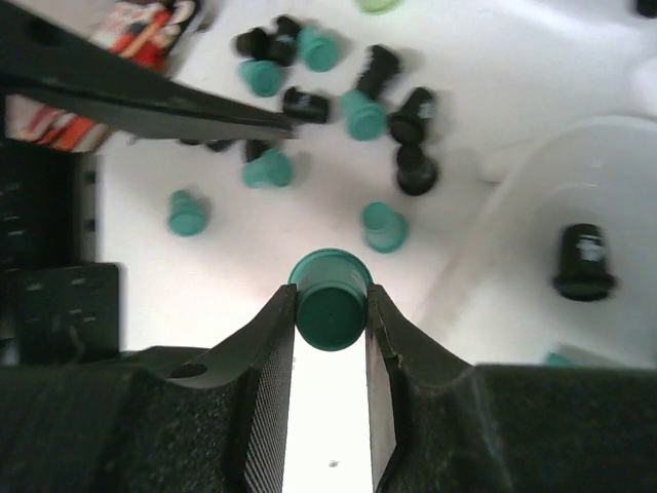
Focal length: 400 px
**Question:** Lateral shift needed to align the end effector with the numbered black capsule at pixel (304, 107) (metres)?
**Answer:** From here, 0.020 metres to the left.

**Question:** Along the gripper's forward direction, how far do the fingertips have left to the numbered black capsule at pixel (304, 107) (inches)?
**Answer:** Estimated 10.2 inches.

